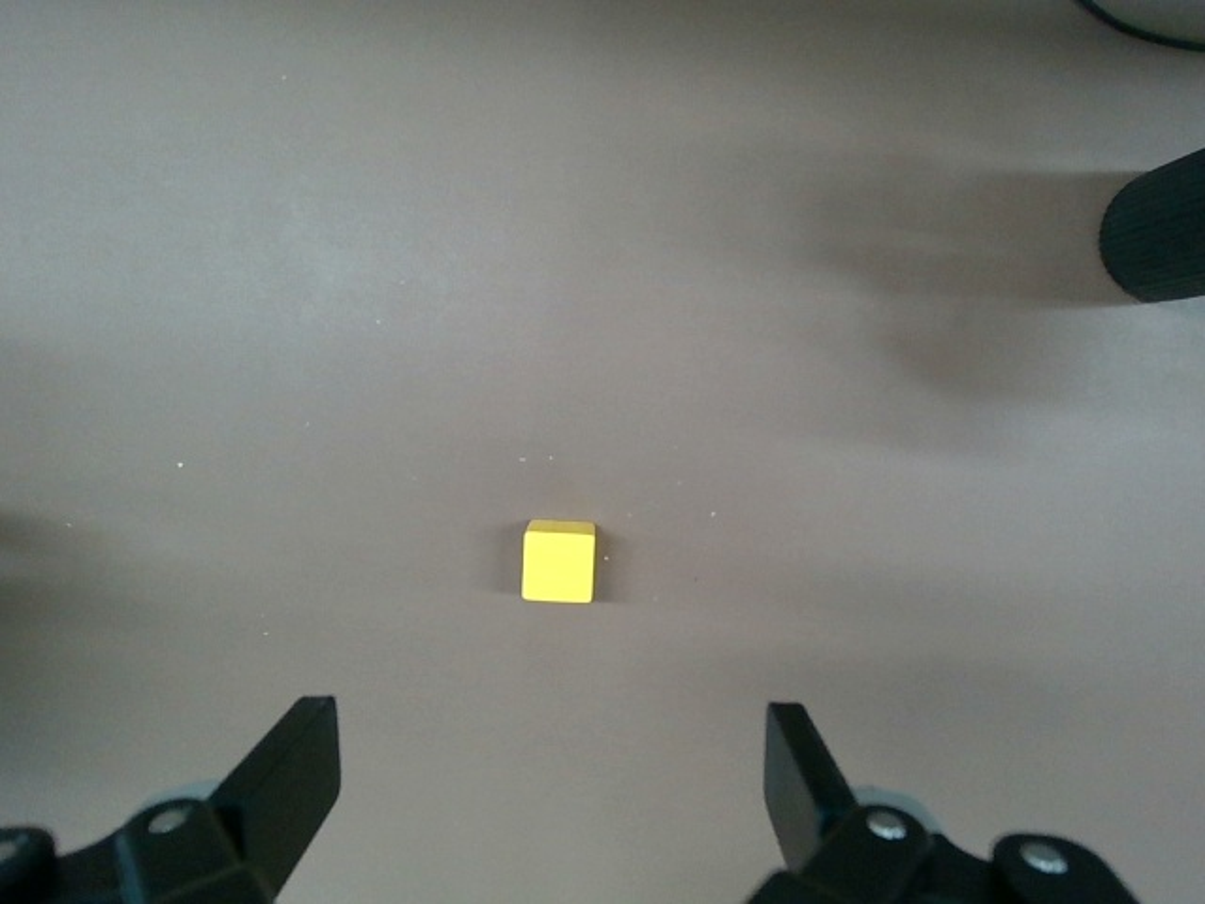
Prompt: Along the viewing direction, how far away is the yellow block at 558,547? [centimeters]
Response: That's 51.5 cm.

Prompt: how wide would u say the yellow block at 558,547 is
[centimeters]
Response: Looks like 4.9 cm.

